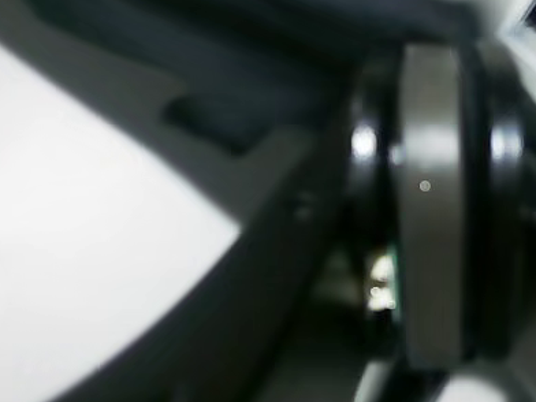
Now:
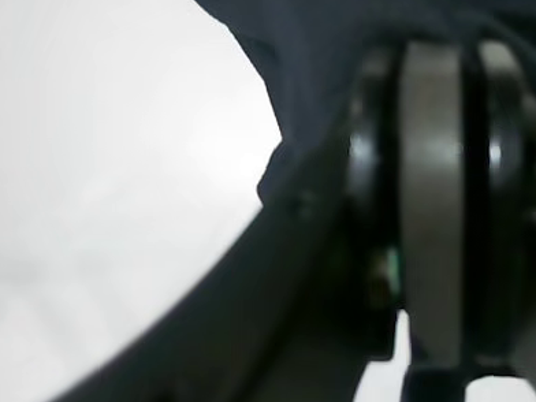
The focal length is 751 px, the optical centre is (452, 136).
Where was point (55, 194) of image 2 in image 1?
out of view
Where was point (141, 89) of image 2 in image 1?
out of view
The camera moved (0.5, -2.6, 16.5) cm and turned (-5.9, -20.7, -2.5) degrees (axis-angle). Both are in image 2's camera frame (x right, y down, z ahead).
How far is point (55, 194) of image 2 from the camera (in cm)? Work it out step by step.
Match in image 1: out of view, so can't triangulate
Depth ≈ 43.8 cm
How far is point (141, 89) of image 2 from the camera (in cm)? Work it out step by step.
Match in image 1: out of view, so can't triangulate
Depth ≈ 44.2 cm
